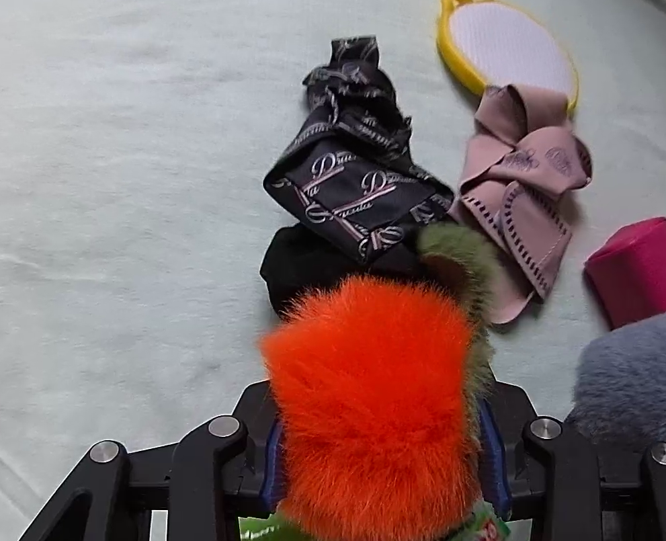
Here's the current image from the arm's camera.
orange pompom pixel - (373, 412)
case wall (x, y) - not in this picture
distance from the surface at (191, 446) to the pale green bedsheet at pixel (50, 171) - 18.2 centimeters
